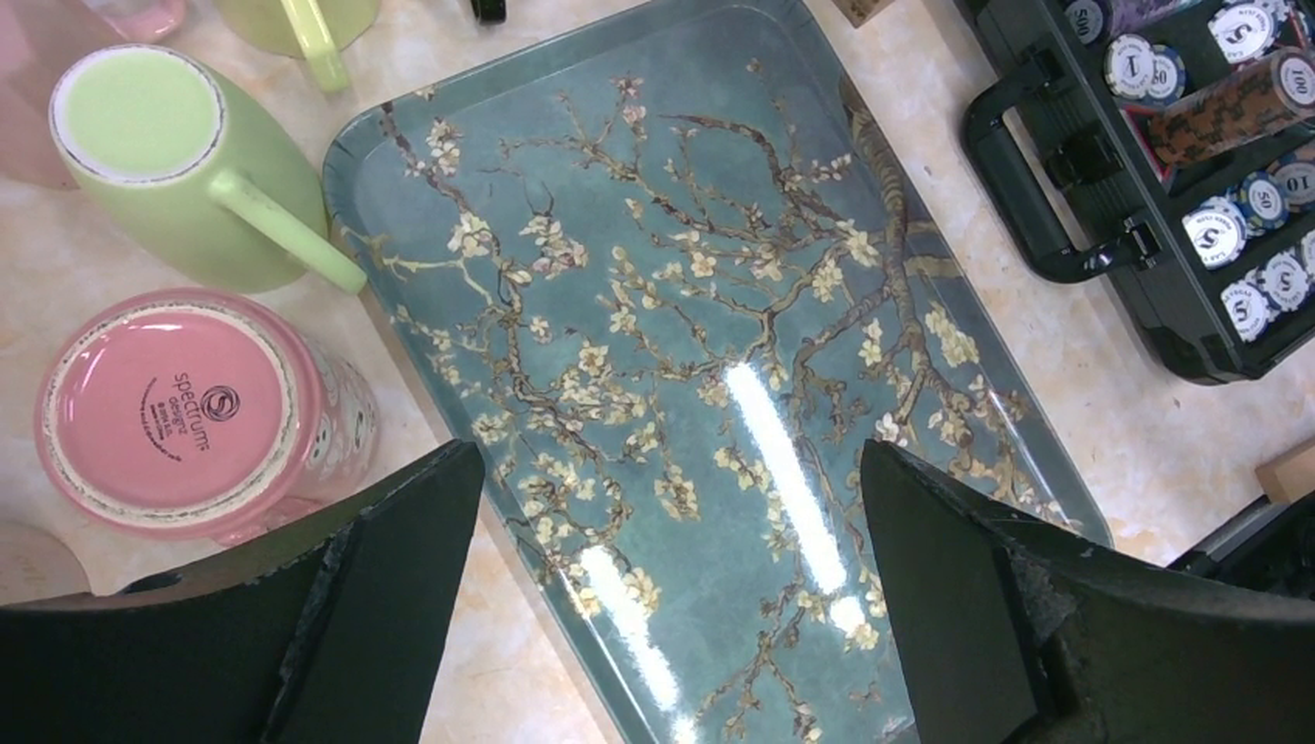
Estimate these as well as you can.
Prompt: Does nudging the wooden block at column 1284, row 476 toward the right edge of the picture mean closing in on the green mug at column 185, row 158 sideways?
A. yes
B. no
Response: B

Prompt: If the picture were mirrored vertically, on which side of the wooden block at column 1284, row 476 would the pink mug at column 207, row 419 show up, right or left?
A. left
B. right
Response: A

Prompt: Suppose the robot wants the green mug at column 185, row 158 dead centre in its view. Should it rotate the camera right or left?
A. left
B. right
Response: A

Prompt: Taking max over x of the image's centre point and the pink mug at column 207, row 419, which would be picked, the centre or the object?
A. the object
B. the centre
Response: B

